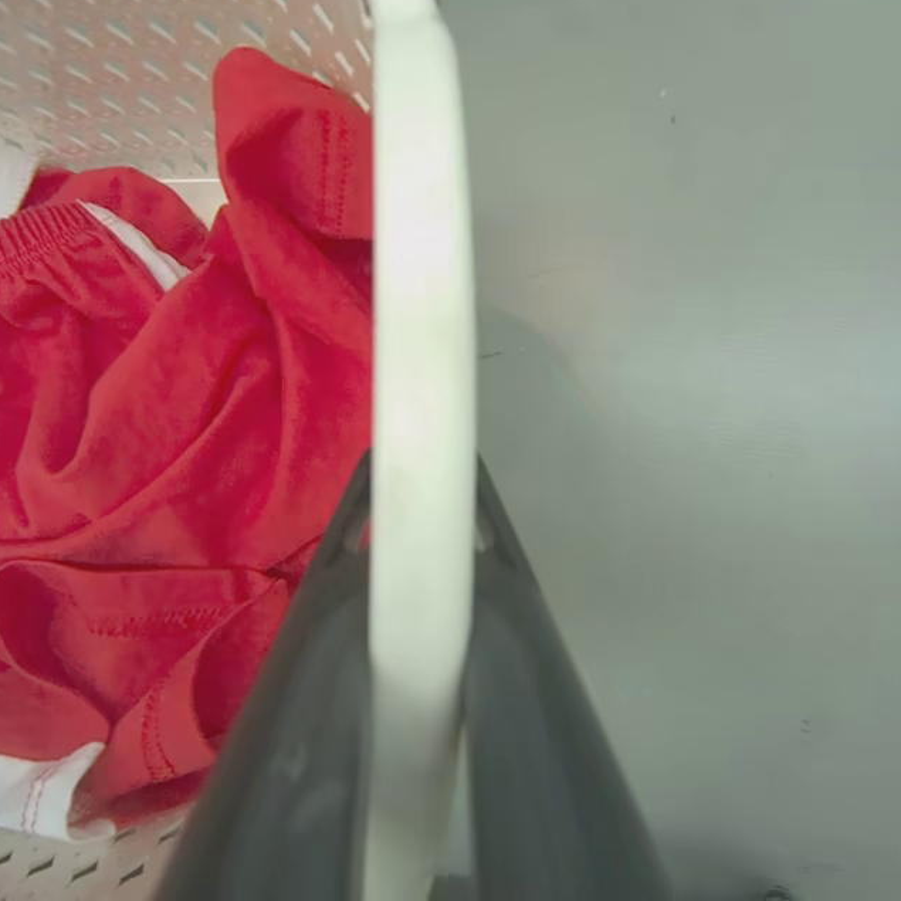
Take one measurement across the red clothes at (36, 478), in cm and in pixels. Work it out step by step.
Actual span ≈ 19.4 cm
Edge pixels: (36, 170), (36, 832)
Span in the image = 832 − 170 = 662 px
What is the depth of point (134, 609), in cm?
18.0
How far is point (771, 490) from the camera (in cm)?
21.1
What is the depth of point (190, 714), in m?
0.169
